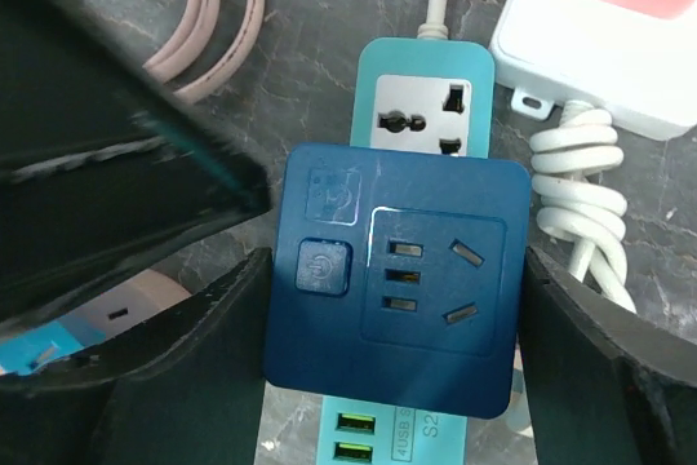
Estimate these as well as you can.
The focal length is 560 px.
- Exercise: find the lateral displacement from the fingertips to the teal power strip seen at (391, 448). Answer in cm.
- left by 0.2 cm
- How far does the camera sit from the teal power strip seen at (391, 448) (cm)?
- around 18.1 cm
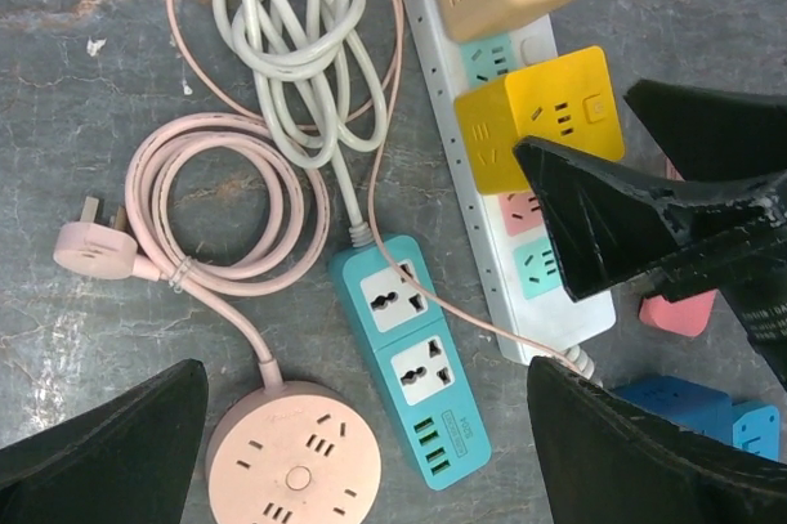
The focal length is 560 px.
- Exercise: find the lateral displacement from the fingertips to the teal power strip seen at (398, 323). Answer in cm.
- right by 1.8 cm
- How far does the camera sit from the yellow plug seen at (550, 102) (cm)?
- around 27.1 cm
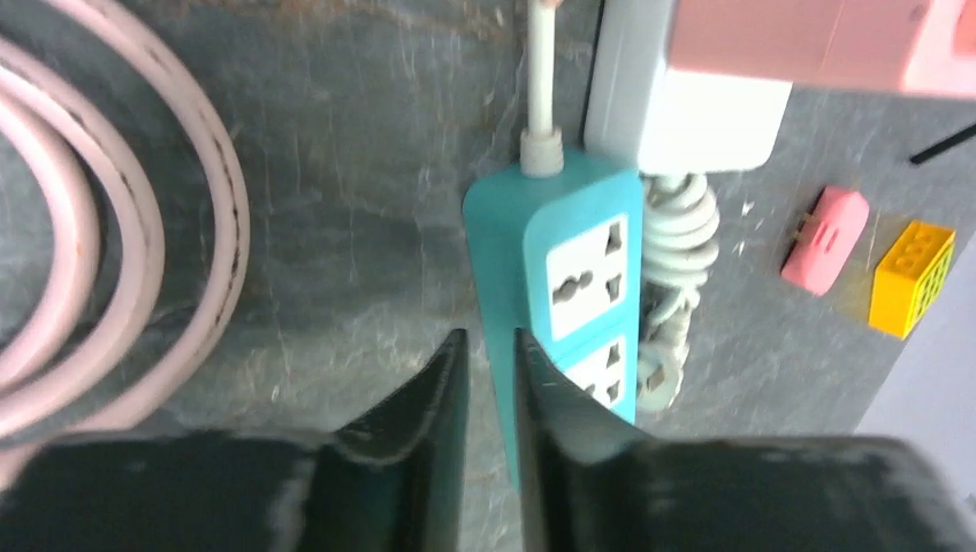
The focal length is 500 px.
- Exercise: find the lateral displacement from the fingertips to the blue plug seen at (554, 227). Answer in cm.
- right by 1.8 cm
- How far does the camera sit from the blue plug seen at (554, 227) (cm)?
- around 13.9 cm
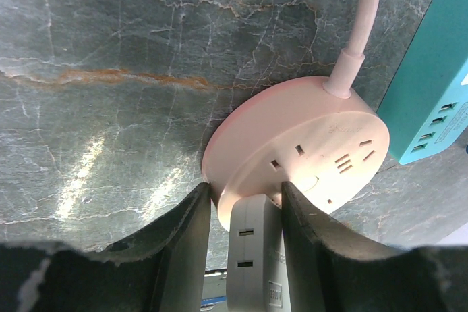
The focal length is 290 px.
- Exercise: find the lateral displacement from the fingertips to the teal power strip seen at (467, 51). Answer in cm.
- right by 10.0 cm
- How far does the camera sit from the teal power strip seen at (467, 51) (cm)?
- around 12.9 cm
